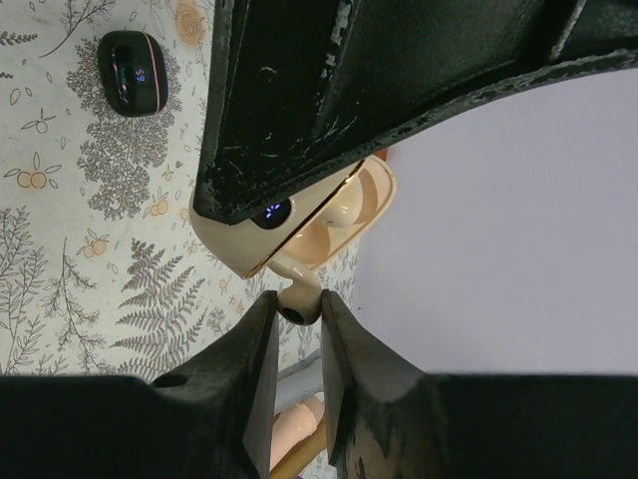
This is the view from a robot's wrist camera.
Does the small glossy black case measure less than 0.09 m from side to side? Yes
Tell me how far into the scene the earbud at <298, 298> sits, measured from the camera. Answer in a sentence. Along the camera's viewing axis, the earbud at <298, 298> is 0.136 m out.
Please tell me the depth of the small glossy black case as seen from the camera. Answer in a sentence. The small glossy black case lies at roughly 0.272 m from the camera.
